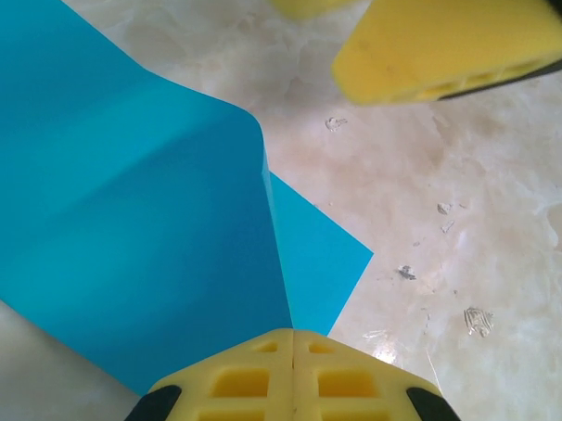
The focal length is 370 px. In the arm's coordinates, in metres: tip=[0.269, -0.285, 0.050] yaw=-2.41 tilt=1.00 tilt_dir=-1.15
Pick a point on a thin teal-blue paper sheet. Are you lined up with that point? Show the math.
Thin teal-blue paper sheet: pixel (141, 247)
Where the gripper would land if lowered vertically: (248, 360)
Gap right in the image ≈ -0.041 m
Gap up in the image ≈ 0.034 m
Image right, in the arm's axes = (cos(yaw), sin(yaw)) = (cos(-2.41), sin(-2.41)) = (-0.744, -0.668)
Image up, in the arm's axes = (-sin(yaw), cos(yaw)) = (0.668, -0.744)
Move = gap right * image right + gap up * image up = -0.041 * (-0.744, -0.668) + 0.034 * (0.668, -0.744) = (0.053, 0.002) m
Goal = tip + move = (0.269, -0.285) + (0.053, 0.002) = (0.322, -0.283) m
Length of the move = sqrt(0.053^2 + 0.002^2) = 0.053 m
Lined up (within 0.02 m)? 0.053 >= 0.02, so no
